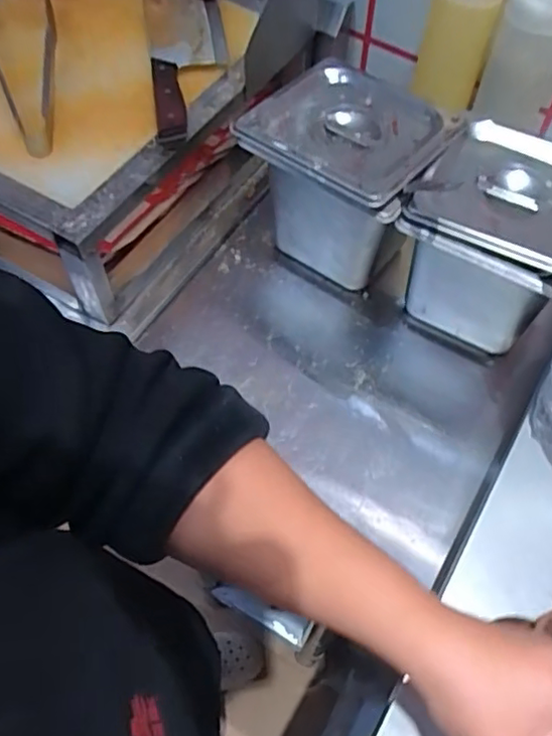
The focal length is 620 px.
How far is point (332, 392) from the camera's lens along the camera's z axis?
2.107ft

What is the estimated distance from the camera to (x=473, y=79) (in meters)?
0.722

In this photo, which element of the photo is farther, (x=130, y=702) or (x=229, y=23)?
(x=229, y=23)

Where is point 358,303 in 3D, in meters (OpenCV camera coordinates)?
(0.093, -0.066, 0.706)

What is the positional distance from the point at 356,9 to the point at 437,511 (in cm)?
58.2

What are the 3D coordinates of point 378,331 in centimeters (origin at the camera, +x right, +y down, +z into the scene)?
(11.3, -3.4, 68.4)

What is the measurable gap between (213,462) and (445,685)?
15.1 cm

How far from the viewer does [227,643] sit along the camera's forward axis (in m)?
1.149

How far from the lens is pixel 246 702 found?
1162 millimetres

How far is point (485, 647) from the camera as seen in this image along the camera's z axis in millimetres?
274

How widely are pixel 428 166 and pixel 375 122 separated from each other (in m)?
0.078

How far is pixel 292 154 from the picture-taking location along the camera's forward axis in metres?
0.592

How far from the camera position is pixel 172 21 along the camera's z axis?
0.750 m

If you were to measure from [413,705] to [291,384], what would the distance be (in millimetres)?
331

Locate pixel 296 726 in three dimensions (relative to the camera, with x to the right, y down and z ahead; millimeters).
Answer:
(40, 685, 1105)

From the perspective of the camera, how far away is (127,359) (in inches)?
12.61

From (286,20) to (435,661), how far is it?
72.4 cm

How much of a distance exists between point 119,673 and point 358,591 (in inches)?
5.36

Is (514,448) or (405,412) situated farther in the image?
(405,412)

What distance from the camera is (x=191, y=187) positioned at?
0.766 meters

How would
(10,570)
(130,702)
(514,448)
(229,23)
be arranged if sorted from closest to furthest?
(10,570) → (130,702) → (514,448) → (229,23)

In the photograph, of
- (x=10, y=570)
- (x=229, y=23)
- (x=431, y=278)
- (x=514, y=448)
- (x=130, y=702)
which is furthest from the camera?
(x=229, y=23)

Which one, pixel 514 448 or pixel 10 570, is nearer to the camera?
pixel 10 570
